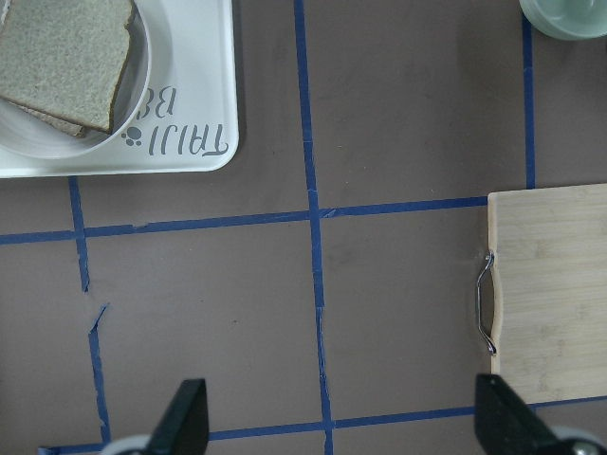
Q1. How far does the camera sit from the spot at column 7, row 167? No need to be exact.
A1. 44 cm.

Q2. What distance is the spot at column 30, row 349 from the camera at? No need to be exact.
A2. 46 cm.

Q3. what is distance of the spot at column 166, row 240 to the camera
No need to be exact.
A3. 46 cm.

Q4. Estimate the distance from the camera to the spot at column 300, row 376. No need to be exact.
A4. 49 cm.

